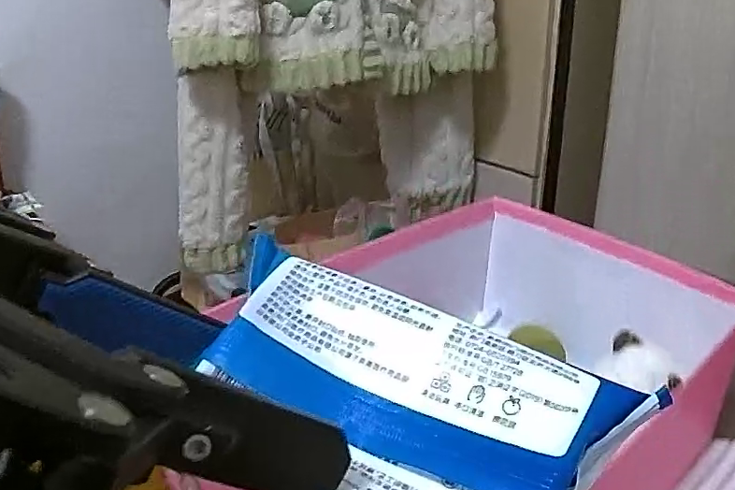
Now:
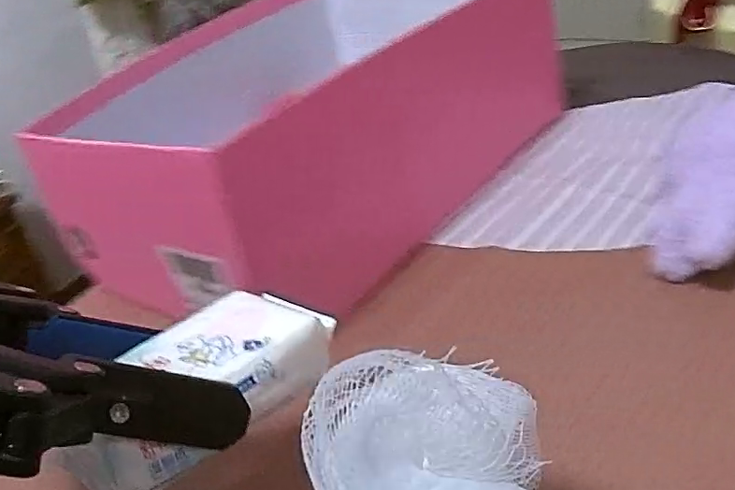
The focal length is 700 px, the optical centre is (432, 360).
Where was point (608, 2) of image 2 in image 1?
[708, 232]
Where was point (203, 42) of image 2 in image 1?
[362, 260]
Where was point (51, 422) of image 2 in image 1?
on the gripper
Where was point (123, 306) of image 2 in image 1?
out of view
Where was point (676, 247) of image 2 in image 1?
out of view
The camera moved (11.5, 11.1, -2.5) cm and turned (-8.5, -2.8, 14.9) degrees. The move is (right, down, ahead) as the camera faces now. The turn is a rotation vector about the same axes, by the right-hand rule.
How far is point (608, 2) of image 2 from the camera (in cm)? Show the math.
Match in image 1: (708, 232)
Lens distortion: too large to triangulate
Estimated depth ≈ 96.4 cm
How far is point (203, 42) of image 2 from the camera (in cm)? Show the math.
Match in image 1: (362, 260)
Lens distortion: too large to triangulate
Estimated depth ≈ 43.1 cm
